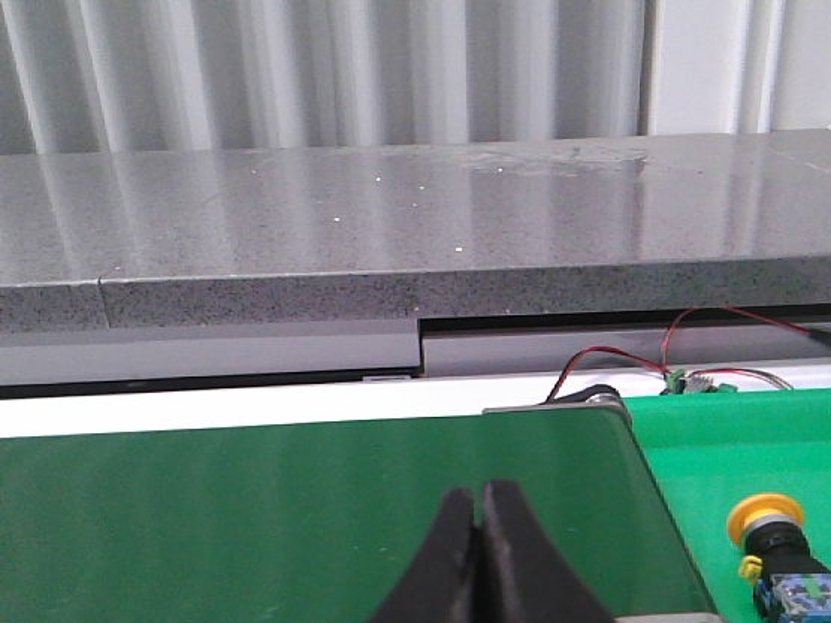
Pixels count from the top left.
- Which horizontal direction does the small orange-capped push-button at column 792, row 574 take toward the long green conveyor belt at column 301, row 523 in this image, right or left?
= left
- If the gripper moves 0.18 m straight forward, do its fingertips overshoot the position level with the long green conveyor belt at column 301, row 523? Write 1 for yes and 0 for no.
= 1
